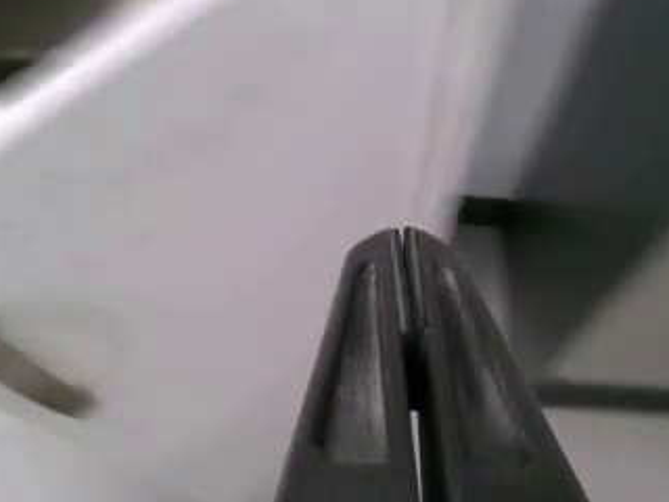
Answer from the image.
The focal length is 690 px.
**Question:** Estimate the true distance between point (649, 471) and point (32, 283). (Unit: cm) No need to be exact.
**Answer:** That's roughly 88 cm.

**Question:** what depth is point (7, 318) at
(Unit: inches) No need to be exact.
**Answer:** Approximately 13 in.

